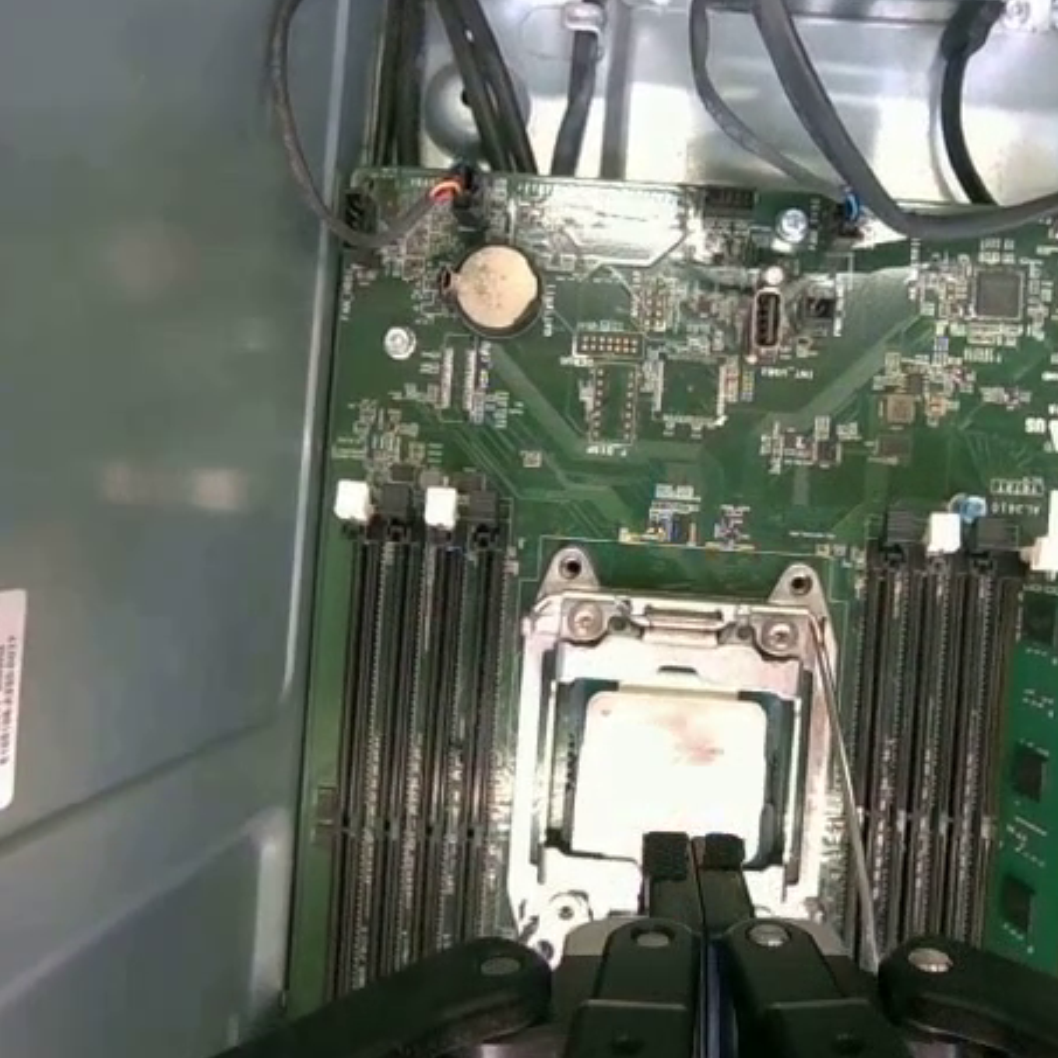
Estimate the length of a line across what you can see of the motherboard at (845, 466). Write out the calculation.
True span ≈ 17.1 cm
Opposite edges: (842, 930), (848, 206)
Apparent span = √((848 - 842)² + (930 - 206)²) = 724 px
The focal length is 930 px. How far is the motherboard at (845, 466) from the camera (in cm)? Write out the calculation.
Distance from the camera = focal length × true span / apparent span = 930 × 17.1 / 724 = 22.0 cm
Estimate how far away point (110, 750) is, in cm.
15.0
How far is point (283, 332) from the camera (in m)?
0.21
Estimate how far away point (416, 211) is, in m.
0.21
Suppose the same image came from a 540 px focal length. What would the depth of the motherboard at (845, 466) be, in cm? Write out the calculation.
Distance from the camera = focal length × true span / apparent span = 540 × 17.1 / 724 = 12.8 cm
